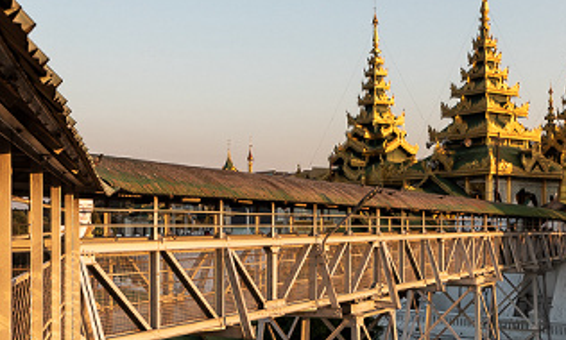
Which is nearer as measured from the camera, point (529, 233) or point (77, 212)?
point (77, 212)

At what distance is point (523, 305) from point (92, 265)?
70.4ft

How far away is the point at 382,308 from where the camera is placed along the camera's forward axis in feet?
37.0

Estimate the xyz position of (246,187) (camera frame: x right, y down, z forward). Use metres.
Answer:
(-0.52, 0.27, 10.31)

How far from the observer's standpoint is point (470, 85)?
35.5m

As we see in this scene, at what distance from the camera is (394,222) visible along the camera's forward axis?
54.3 ft

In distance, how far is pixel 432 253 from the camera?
1433cm

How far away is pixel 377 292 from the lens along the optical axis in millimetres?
11356

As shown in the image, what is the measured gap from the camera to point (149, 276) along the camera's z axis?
7.43 meters

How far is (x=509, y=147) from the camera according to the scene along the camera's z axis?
33.8m

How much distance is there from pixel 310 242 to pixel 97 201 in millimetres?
2901

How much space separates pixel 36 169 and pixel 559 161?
35.9 m

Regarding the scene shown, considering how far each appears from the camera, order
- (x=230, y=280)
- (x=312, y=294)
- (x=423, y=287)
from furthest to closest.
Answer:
(x=423, y=287)
(x=312, y=294)
(x=230, y=280)

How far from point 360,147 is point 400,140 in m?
2.56

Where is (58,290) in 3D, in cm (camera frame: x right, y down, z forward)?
(-177, 97, 562)

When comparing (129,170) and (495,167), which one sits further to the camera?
(495,167)

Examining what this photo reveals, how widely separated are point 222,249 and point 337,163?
31604 millimetres

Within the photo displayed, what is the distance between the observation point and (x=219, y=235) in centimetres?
867

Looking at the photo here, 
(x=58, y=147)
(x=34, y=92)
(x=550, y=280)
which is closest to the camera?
(x=34, y=92)

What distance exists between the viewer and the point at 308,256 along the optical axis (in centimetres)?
1046

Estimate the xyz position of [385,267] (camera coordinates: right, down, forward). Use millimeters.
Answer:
(1769, 1677, 11682)

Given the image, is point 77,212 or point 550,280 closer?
point 77,212

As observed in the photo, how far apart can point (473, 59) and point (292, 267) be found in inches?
1112
